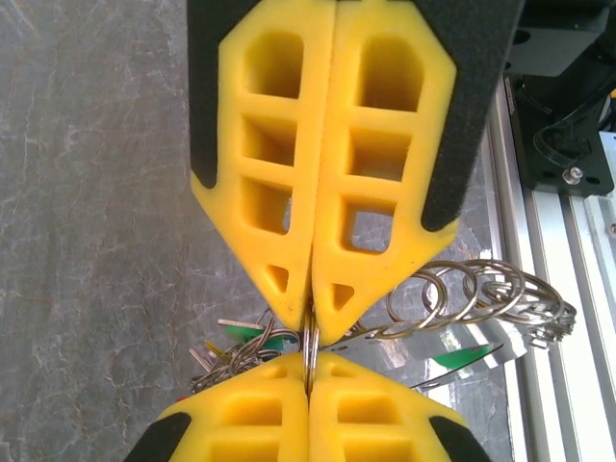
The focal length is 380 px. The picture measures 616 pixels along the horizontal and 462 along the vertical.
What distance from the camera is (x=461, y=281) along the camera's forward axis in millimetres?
262

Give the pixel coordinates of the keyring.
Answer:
[472,294]

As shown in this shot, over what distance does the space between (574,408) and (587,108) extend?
23.1 centimetres

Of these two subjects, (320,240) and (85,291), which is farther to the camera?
(85,291)

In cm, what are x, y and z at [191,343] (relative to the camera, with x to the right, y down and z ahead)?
(-7.0, 6.9, 23.4)

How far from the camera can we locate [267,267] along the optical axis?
75mm

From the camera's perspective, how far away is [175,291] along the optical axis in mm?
248

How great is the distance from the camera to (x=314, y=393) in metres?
0.071

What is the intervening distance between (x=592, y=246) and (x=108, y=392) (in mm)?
346

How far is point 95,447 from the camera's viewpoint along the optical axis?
0.677 ft

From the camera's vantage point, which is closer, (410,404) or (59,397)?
(410,404)

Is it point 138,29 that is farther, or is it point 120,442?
point 138,29

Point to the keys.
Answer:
(252, 355)

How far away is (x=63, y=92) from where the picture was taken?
318 millimetres

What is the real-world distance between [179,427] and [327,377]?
0.030 meters

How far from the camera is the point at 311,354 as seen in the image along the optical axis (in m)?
0.080

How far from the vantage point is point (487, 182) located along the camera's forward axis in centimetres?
30.2

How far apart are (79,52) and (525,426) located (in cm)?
45.2

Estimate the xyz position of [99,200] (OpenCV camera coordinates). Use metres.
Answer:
(-0.148, -0.023, 0.274)
